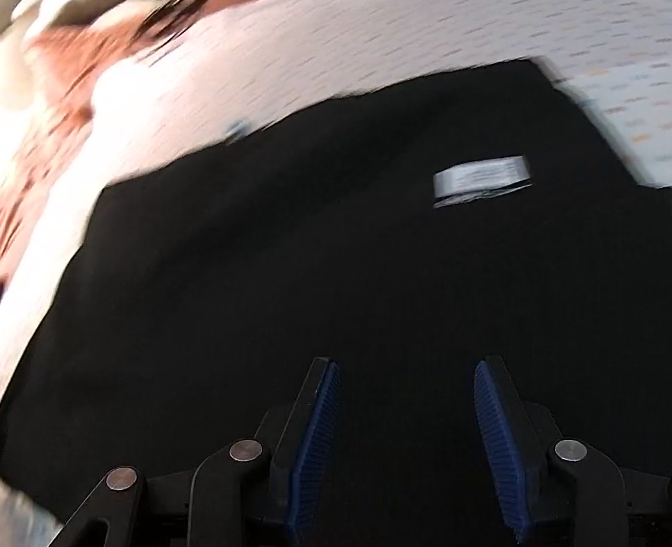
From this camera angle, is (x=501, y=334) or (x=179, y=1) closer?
(x=501, y=334)

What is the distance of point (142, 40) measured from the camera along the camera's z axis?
0.761 meters

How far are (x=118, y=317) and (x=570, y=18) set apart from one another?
484mm

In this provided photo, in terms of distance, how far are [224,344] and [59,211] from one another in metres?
0.589

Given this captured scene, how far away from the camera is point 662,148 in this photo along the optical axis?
193mm

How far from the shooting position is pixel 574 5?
31.5cm

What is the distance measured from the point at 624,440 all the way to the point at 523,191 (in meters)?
0.138

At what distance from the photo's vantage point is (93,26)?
85.2 centimetres

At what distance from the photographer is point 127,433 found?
0.248 metres

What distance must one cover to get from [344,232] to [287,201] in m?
0.062

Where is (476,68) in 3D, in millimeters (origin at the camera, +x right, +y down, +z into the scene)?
(102, -156, 285)

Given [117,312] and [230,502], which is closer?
[230,502]

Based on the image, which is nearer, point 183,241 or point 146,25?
point 183,241

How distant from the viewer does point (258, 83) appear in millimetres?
490

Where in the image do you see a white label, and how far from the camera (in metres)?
(482,178), 0.226 metres

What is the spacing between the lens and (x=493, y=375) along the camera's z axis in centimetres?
10.3

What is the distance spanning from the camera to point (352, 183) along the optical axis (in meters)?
0.276

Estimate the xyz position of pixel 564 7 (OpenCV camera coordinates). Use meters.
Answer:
(0.218, -0.267, 0.320)
